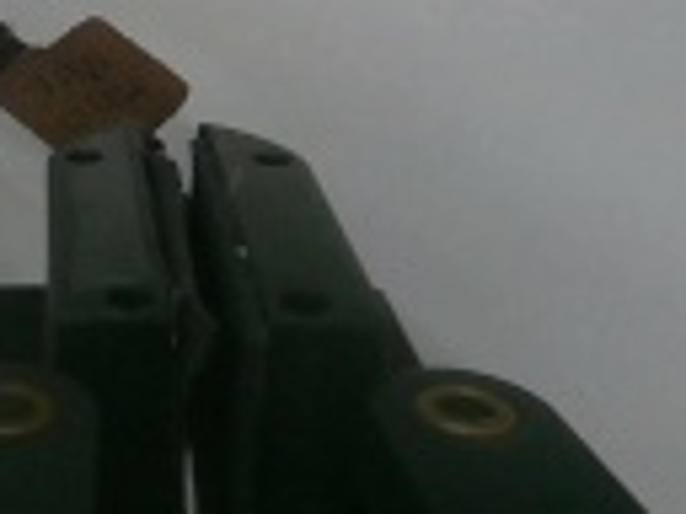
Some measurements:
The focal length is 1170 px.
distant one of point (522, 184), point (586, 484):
point (522, 184)
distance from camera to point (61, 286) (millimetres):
79
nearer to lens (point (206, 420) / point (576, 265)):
point (206, 420)
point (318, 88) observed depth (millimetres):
159
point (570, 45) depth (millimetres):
170
